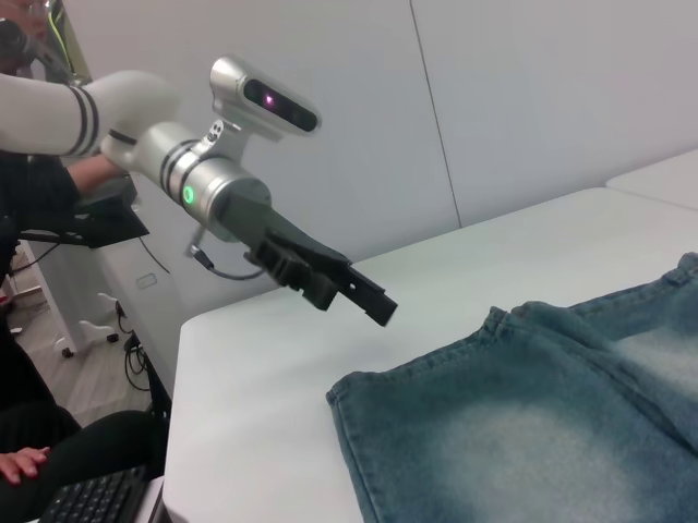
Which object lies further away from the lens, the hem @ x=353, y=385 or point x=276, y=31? point x=276, y=31
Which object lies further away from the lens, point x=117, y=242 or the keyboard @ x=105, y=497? point x=117, y=242
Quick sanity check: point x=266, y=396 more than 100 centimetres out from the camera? no
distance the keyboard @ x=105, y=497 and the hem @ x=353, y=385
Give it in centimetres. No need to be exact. about 48 centimetres
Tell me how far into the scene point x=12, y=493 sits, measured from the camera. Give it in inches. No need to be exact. about 36 inches
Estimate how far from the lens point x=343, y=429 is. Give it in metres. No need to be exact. about 0.49 metres
